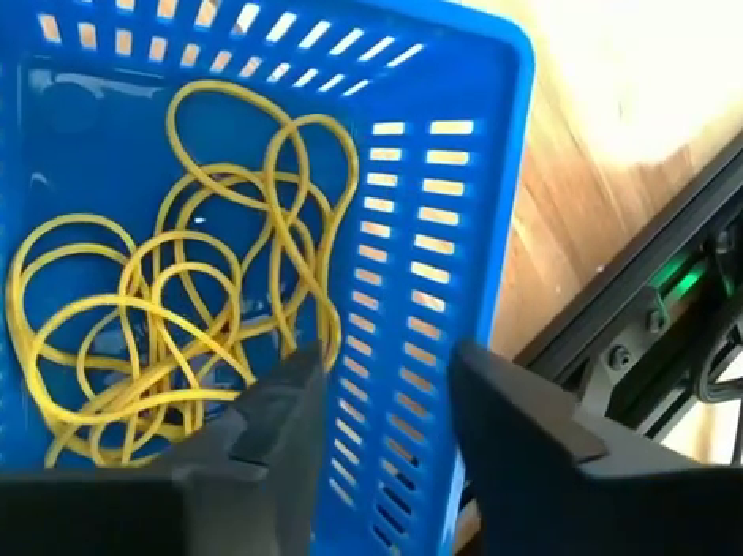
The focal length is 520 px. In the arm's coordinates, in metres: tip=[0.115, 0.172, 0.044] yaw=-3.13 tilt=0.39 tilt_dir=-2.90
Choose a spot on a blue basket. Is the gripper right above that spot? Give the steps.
Blue basket: at (462, 177)
Going straight down, the gripper lands at: (324, 297)
Offset right in the picture ≈ 0.022 m
Offset up in the picture ≈ 0.037 m
Picture right, in the arm's axes = (cos(yaw), sin(yaw)) = (cos(-3.13), sin(-3.13)) = (-1.000, -0.012)
Picture up, in the arm's axes = (-sin(yaw), cos(yaw)) = (0.012, -1.000)
Move = offset right · picture right + offset up · picture up = 0.022 · (-1.000, -0.012) + 0.037 · (0.012, -1.000) = (-0.022, -0.037) m
Goal = tip + move = (0.115, 0.172) + (-0.022, -0.037) = (0.093, 0.135) m
Distance to move = √((-0.022)² + (-0.037)²) = 0.043 m
Lined up (within 0.02 m)? 0.043 ≥ 0.02, so no
